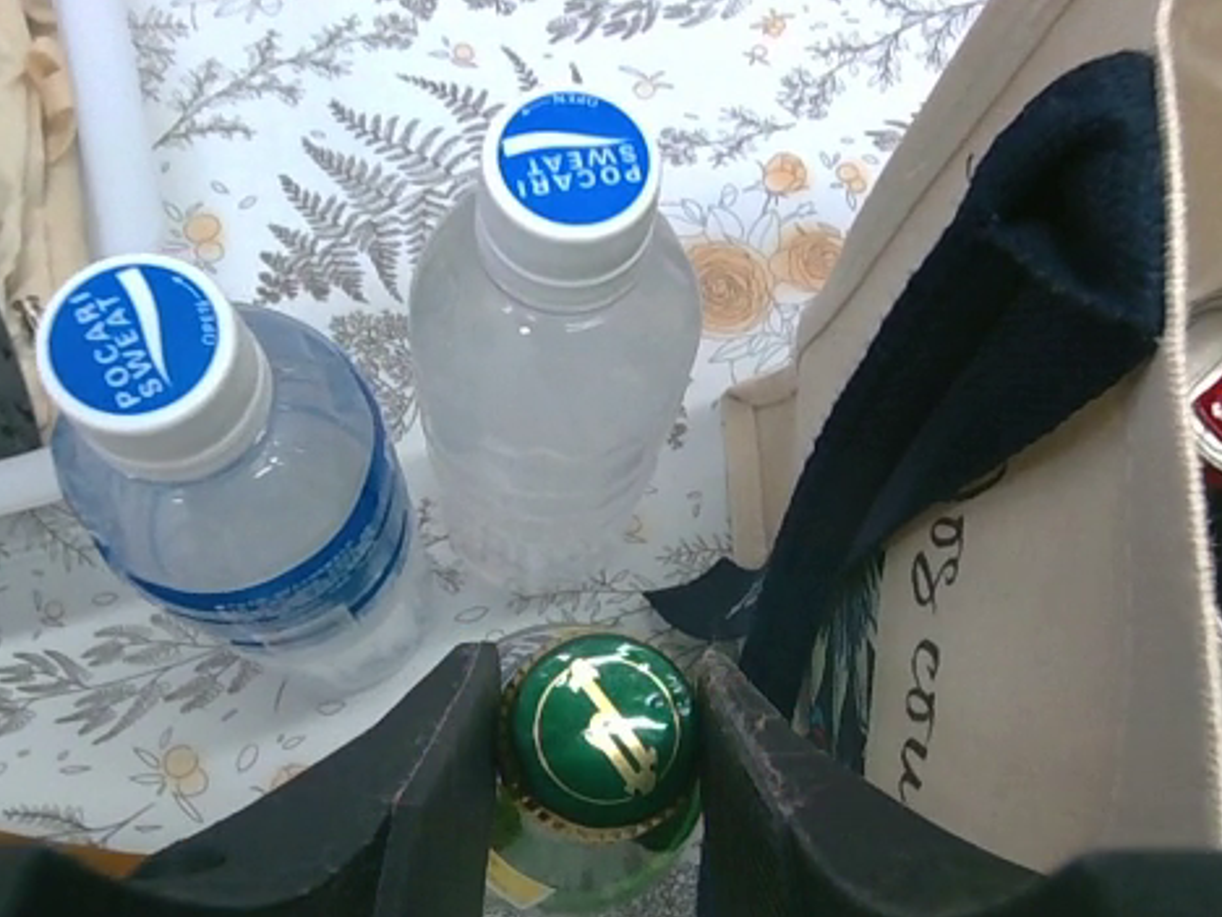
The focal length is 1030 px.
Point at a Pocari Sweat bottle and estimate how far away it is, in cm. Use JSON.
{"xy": [554, 330], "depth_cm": 18.8}
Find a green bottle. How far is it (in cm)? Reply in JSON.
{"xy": [601, 803], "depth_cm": 12.5}
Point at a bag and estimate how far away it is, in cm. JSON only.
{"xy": [1014, 677], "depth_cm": 15.2}
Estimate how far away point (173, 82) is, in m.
0.39
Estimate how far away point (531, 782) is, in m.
0.10
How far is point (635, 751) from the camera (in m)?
0.12
